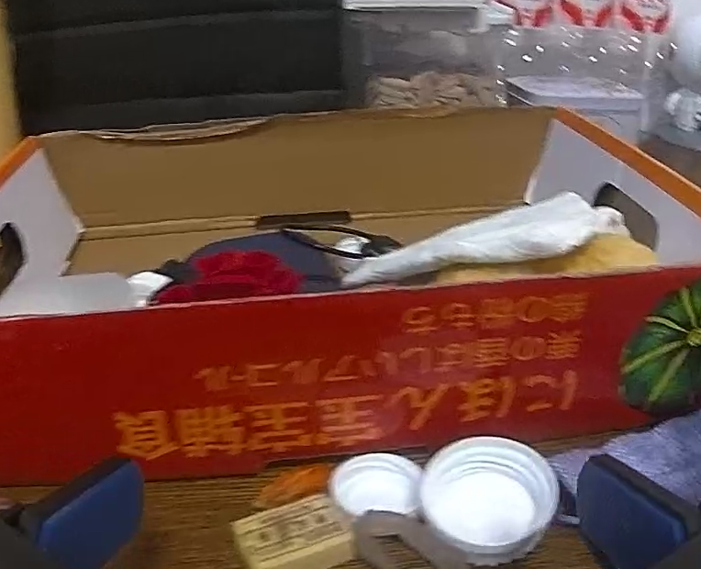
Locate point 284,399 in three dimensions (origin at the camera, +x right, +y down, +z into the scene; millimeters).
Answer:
(-20, 35, 209)

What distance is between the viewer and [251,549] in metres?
0.183

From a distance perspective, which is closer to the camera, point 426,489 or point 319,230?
point 426,489

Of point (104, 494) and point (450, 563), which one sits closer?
point (104, 494)

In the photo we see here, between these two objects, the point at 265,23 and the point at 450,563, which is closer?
the point at 450,563

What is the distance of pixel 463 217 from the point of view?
42.7 cm

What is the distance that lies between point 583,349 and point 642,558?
11.6 cm

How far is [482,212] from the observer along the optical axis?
43.3cm

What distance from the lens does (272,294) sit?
211mm

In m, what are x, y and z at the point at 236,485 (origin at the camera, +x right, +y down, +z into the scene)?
(-0.038, 0.067, 0.221)

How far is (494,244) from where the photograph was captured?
0.232 m

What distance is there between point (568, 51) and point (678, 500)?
0.542 meters

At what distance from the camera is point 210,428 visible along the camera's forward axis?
0.211 m

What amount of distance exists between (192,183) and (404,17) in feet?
0.620

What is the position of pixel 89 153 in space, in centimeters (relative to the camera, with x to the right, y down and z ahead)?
(-15.6, -7.8, 38.5)

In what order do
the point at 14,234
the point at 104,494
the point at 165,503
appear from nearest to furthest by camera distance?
1. the point at 104,494
2. the point at 165,503
3. the point at 14,234

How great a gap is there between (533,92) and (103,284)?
373 millimetres

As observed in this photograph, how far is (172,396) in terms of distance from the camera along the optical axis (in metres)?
0.203

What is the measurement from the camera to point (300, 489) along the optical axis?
20.7 centimetres

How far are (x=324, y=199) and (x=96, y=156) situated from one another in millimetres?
142

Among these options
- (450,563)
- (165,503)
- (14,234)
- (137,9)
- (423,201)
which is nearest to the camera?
(450,563)

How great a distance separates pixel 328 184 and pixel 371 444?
22.4 cm

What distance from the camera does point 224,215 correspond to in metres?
0.417
